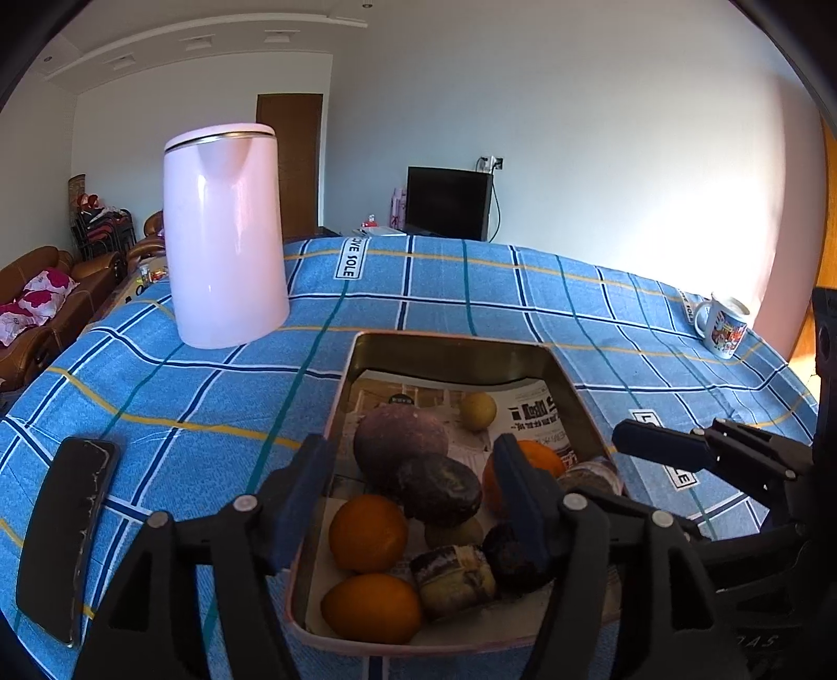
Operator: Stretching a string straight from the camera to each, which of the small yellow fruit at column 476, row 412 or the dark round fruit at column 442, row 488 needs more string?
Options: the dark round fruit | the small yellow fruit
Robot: the small yellow fruit
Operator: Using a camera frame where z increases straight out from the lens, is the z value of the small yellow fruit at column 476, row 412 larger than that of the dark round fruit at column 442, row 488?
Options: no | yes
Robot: yes
